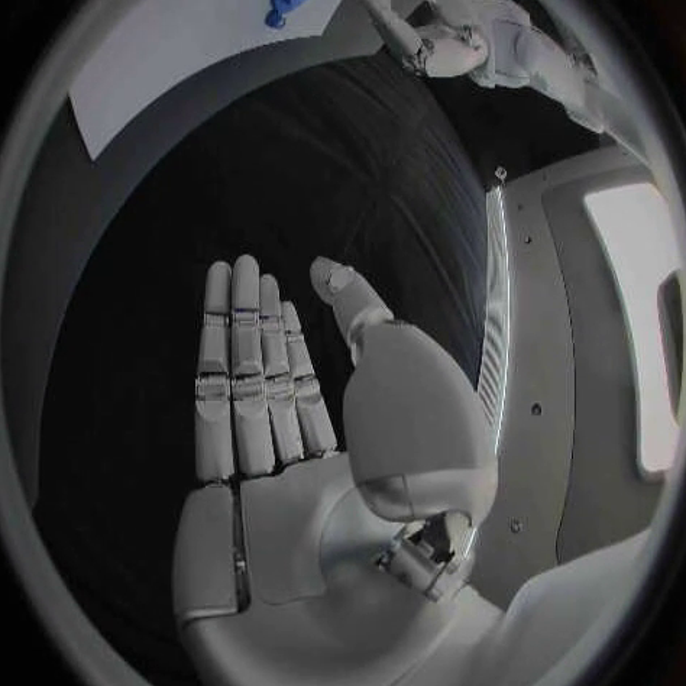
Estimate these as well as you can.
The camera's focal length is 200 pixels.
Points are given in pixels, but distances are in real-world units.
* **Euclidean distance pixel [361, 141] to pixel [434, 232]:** 67.3 centimetres.
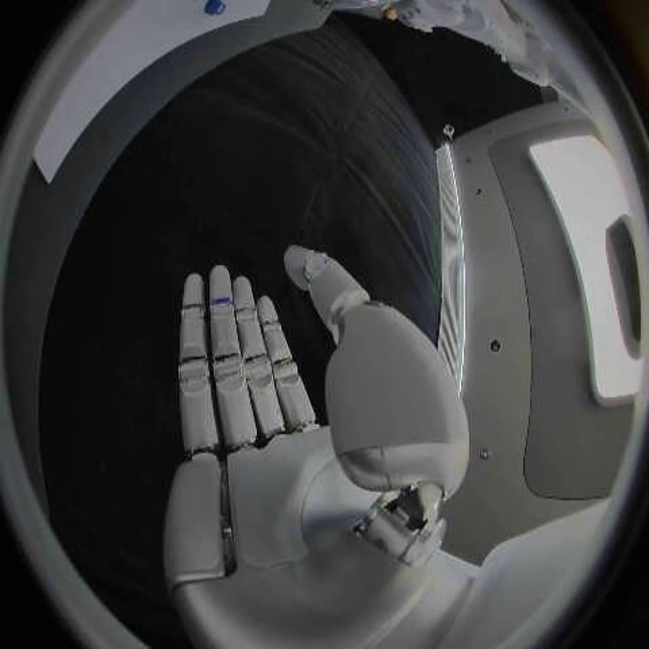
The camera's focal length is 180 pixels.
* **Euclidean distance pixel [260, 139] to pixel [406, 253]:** 108.9 centimetres.
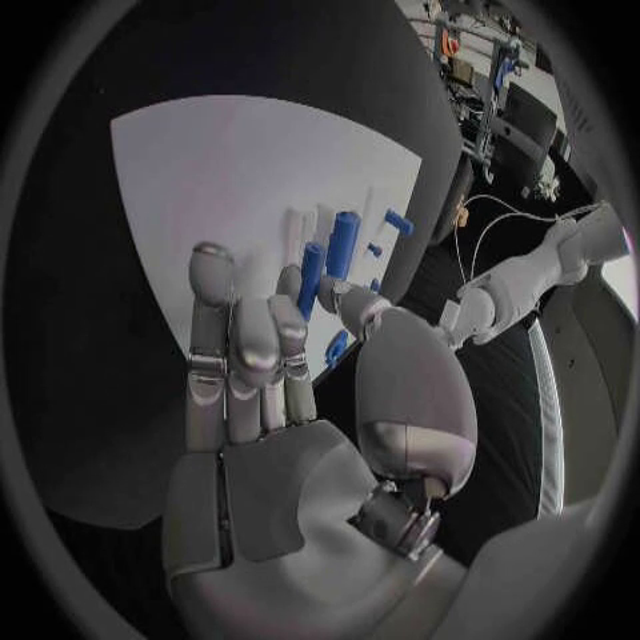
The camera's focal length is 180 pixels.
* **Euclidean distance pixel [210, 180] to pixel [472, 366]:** 171.6 centimetres.
